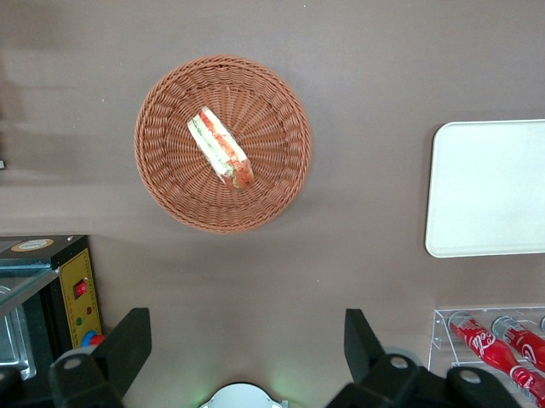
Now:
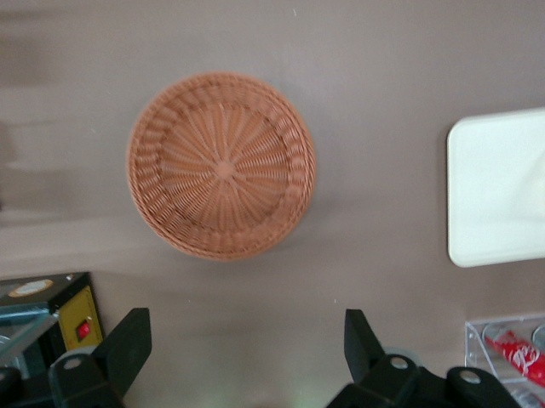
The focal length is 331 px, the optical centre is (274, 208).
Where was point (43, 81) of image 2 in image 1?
[58, 47]
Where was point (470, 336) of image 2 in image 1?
[437, 322]
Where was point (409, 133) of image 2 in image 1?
[400, 130]
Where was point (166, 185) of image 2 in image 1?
[169, 158]
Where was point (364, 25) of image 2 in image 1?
[368, 24]
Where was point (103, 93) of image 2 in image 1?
[115, 65]
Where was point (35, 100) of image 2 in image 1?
[48, 65]
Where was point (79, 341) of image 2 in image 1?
[76, 298]
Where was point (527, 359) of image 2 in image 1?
[484, 343]
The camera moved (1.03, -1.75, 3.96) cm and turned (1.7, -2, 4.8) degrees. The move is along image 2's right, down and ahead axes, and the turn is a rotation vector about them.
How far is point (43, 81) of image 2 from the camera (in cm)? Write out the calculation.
Match in image 1: (58, 47)
Lens distortion: small
Corrected for the turn = (58, 47) rotated by (-1.7, 2, -4.8) degrees = (65, 80)
Shift in x = 65 - 43 = 22 px
Pixels from centre = 65 - 274 = -209 px
Depth = (focal length * move right - pixels from centre * move ahead) / shift = (331 * 1.03 - (-209) * 3.96) / 22 = (340.93 - (-827.64)) / 22 = 1168.57 / 22 = 53.1 cm
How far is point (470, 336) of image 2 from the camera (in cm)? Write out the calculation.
Match in image 1: (437, 322)
Lens distortion: small
Corrected for the turn = (437, 322) rotated by (-1.7, 2, -4.8) degrees = (463, 320)
Shift in y = 320 - 336 = -16 px
Pixels from centre = 320 - 208 = 112 px
Depth = (focal length * move down - pixels from centre * move ahead) / shift = (331 * (-1.75) - 112 * 3.96) / (-16) = (-579.25 - 443.52) / (-16) = -1022.77 / (-16) = 63.9 cm
